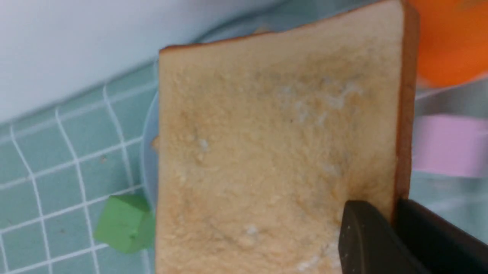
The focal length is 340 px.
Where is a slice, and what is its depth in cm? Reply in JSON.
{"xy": [274, 144], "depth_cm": 13.6}
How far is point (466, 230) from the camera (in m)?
0.232
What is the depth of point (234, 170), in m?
0.146
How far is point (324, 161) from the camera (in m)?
0.126
